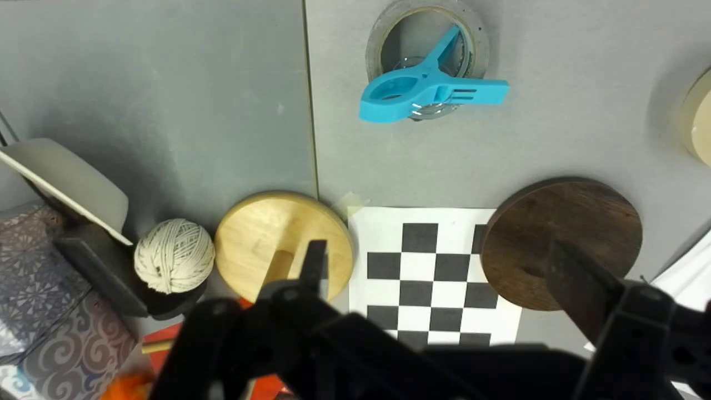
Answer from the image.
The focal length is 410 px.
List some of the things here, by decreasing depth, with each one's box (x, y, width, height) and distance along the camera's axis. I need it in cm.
- checkerboard paper: [349, 207, 172, 142]; 49.3 cm
- patterned fabric box: [0, 291, 136, 109]; 48.3 cm
- light round wooden board: [215, 192, 138, 111]; 46.3 cm
- dark round wooden board: [480, 178, 162, 133]; 42.7 cm
- white twine ball: [134, 219, 81, 75]; 42.0 cm
- patterned fabric box: [0, 203, 90, 159]; 41.2 cm
- beige plastic lid: [0, 138, 132, 108]; 34.4 cm
- wooden stick: [142, 339, 32, 15]; 33.8 cm
- tape roll: [365, 0, 124, 116]; 33.5 cm

